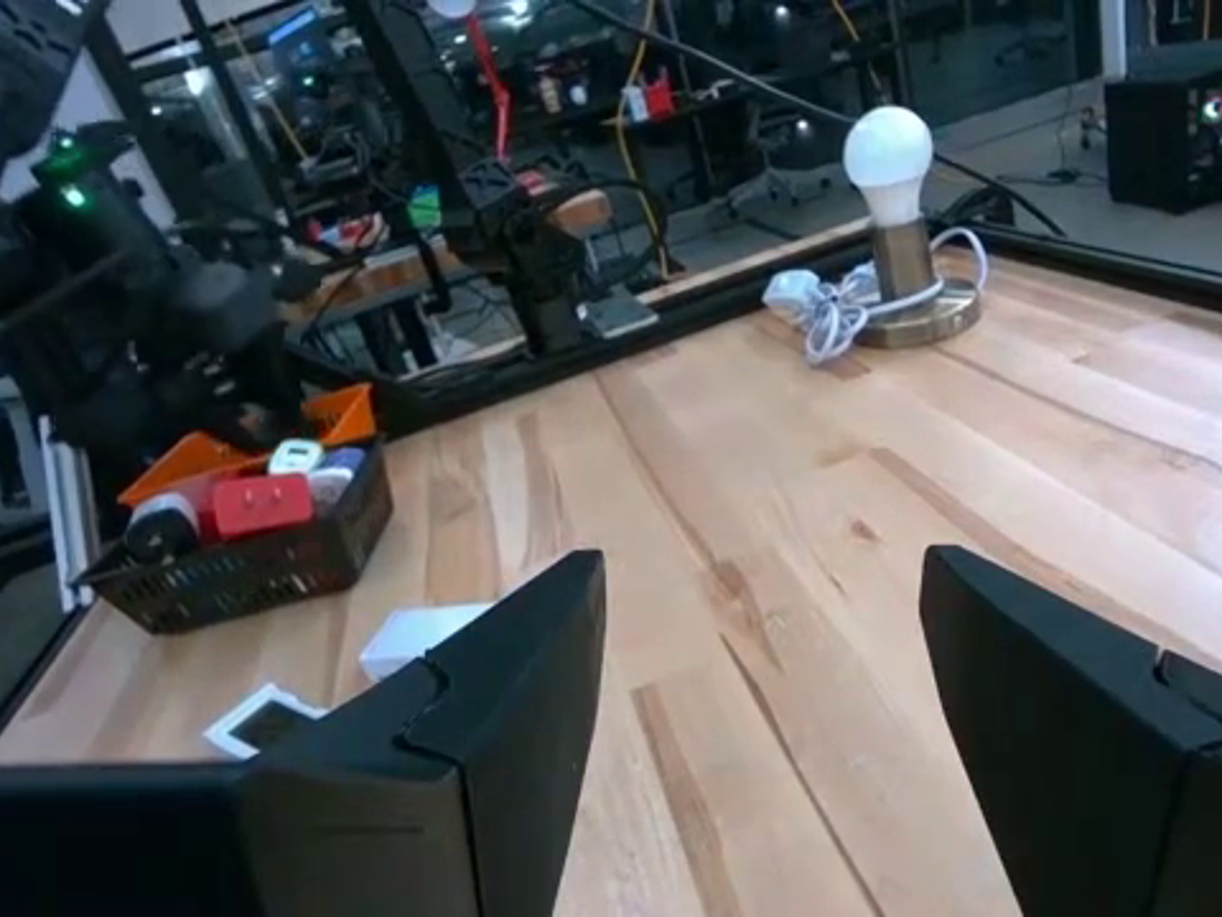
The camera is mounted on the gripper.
the white bulb at (892, 141) grip opening: 58mm.
